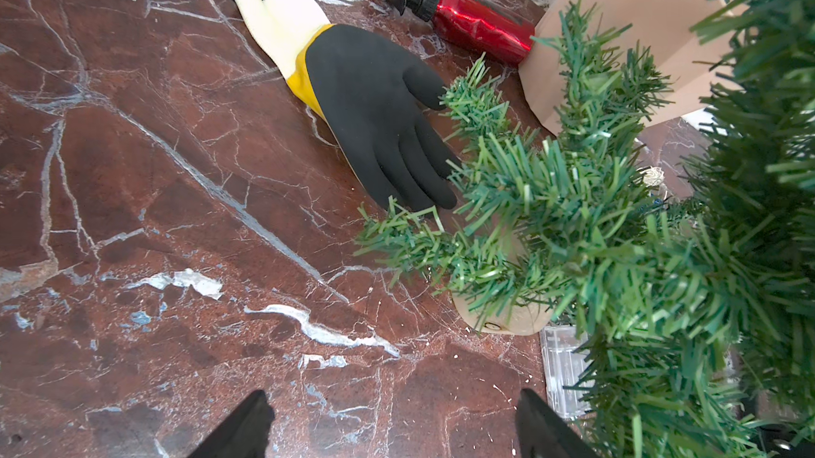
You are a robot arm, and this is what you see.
- Gripper-view vertical move to the red spray bottle: Up.
- the red spray bottle along-axis offset from the jaw tips: 0.334 m.
- TCP lateral offset to the red spray bottle: Right: 0.085 m.
- the glove offset from the jaw tips along pointing direction: 0.235 m.
- the glove offset left or right of the fingertips: Left: 0.032 m.
- the glove height off gripper centerline, wrist view: Up: 0.072 m.
